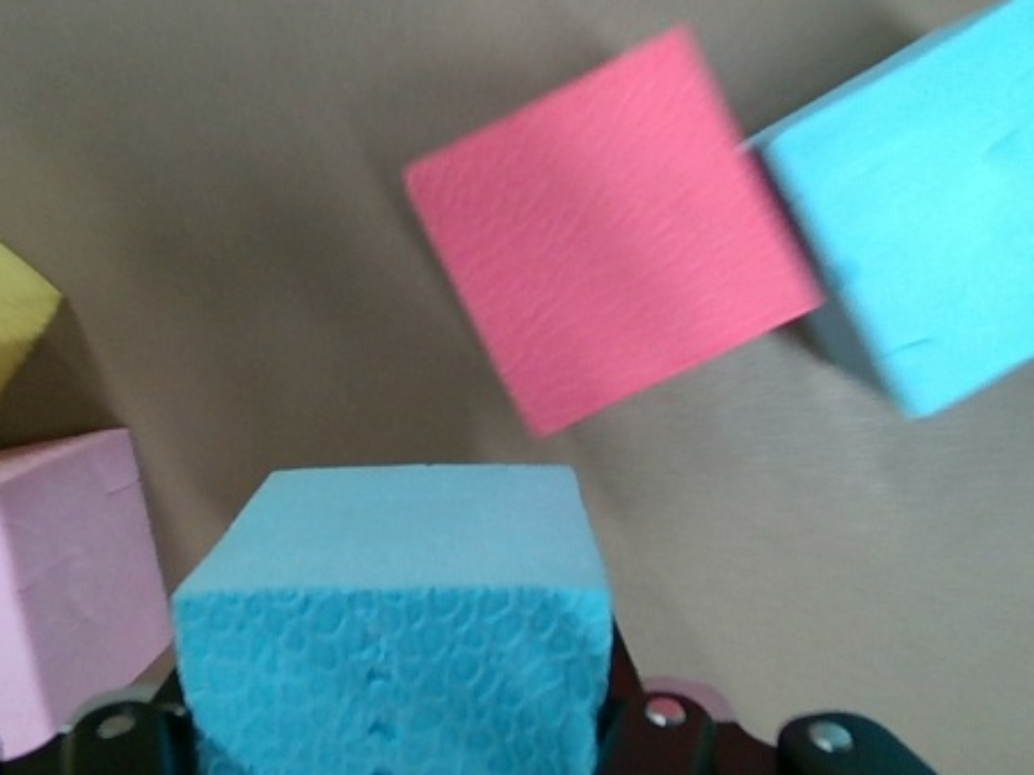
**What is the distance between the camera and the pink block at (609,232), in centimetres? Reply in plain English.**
The pink block at (609,232) has a depth from the camera of 16.5 centimetres.

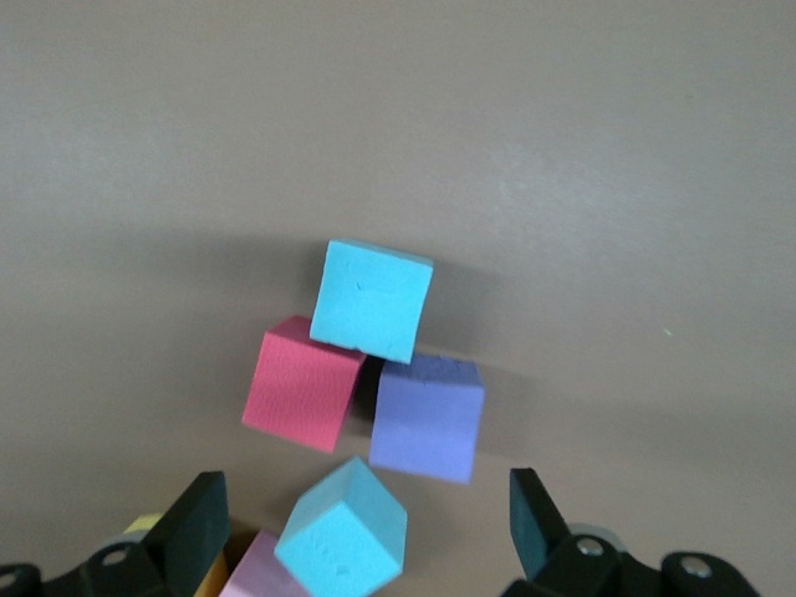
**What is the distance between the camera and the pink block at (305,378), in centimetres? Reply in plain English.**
The pink block at (305,378) has a depth from the camera of 28.4 centimetres.

